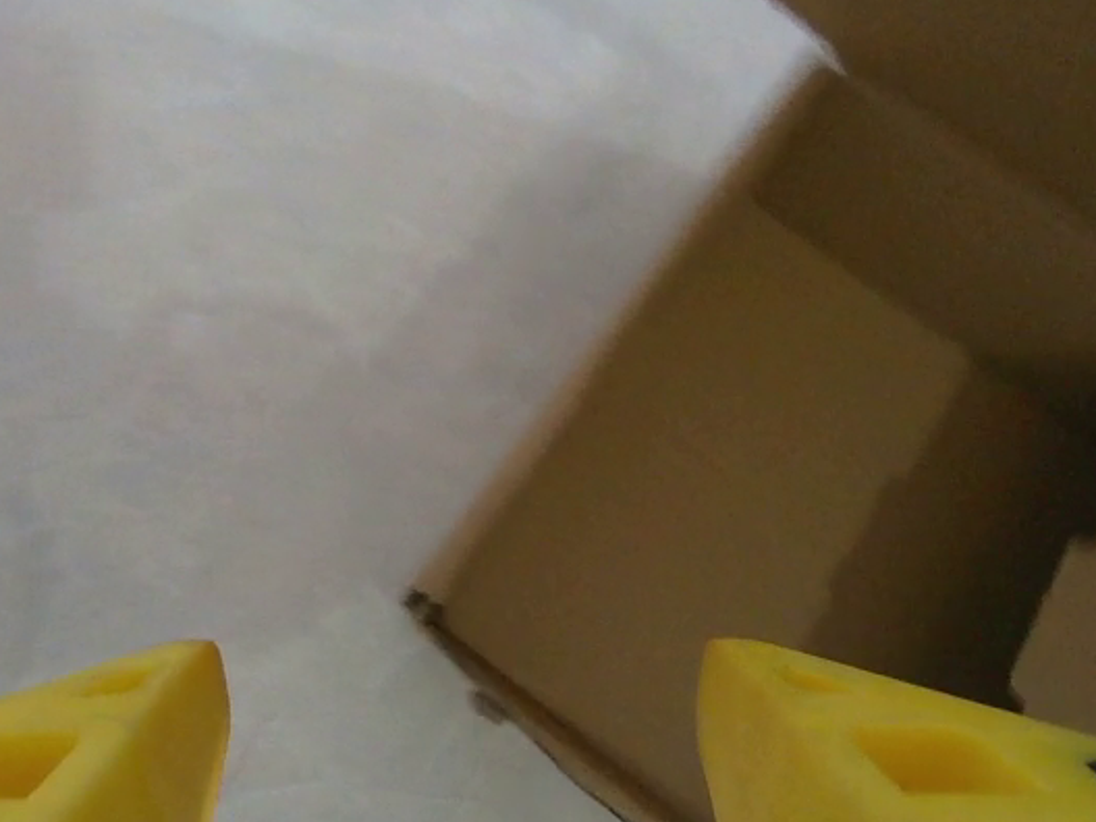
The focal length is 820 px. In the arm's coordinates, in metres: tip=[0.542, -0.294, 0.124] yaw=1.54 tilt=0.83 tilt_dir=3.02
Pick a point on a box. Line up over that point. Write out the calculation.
Box: at (843, 439)
Spot straight below the gripper: (418, 689)
Offset right in the picture ≈ 0.110 m
Offset up in the picture ≈ 0.060 m
Picture right, in the arm's axes = (cos(yaw), sin(yaw)) = (cos(1.54), sin(1.54)) = (0.031, 1.000)
Picture up, in the arm's axes = (-sin(yaw), cos(yaw)) = (-1.000, 0.031)
Move = offset right × picture right + offset up × picture up = 0.110 × (0.031, 1.000) + 0.060 × (-1.000, 0.031) = (-0.057, 0.112) m
New position = tip + move = (0.542, -0.294) + (-0.057, 0.112) = (0.485, -0.182) m
Distance to move = √((-0.057)² + 0.112²) = 0.126 m
Lined up before the move (within 0.02 m)? 0.126 ≥ 0.02, so no
